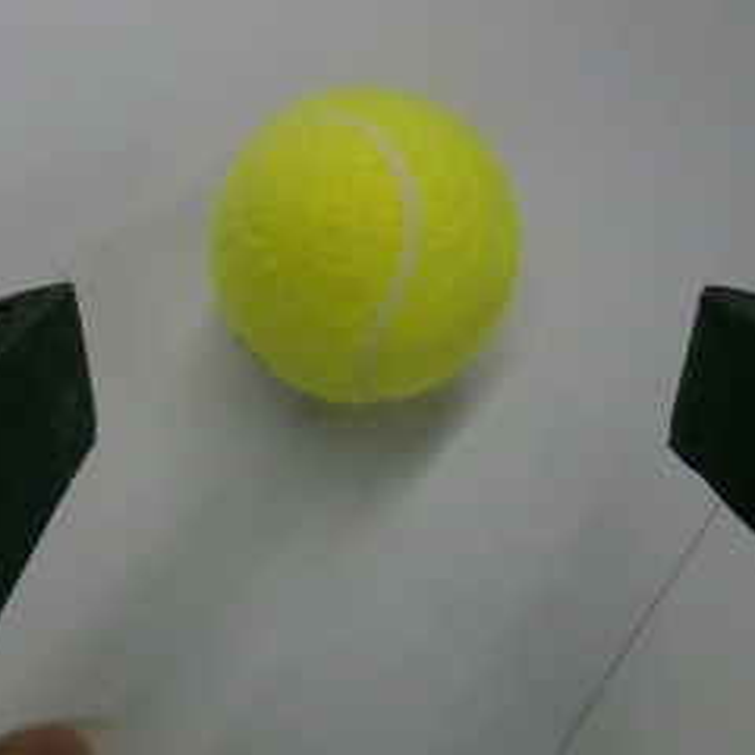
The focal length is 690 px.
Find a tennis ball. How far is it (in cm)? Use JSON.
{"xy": [366, 228], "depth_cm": 11.9}
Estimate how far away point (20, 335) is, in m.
0.080
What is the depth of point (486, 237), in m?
0.128
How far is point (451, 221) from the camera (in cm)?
12.3
